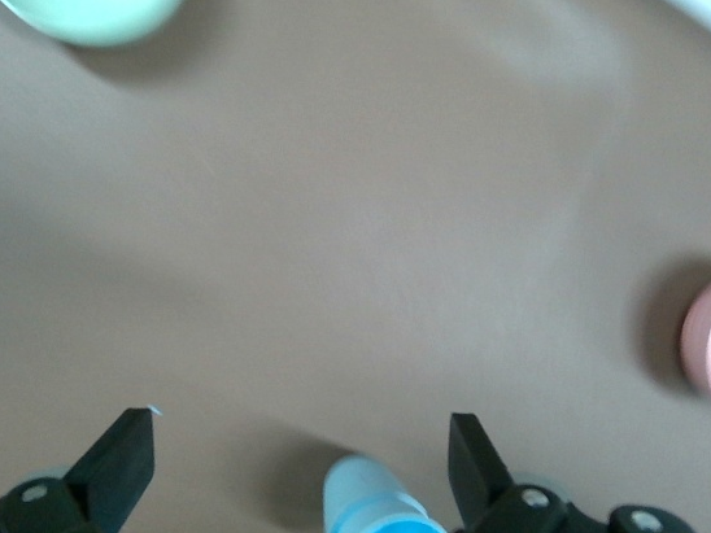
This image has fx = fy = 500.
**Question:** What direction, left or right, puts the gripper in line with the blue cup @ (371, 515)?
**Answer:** right

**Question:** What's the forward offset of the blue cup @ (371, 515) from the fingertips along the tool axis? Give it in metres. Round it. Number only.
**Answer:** 0.13

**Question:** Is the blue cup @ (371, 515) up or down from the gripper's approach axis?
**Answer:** down

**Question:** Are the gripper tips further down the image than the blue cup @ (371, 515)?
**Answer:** no

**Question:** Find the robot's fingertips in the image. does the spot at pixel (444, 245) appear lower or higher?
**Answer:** higher

